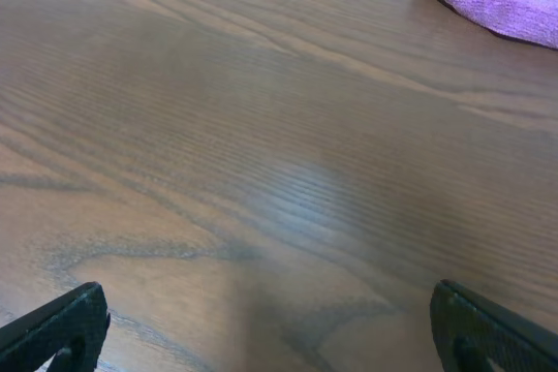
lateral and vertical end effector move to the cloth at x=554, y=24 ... 265mm right, then 78mm up
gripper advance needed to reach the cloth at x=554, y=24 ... 269mm
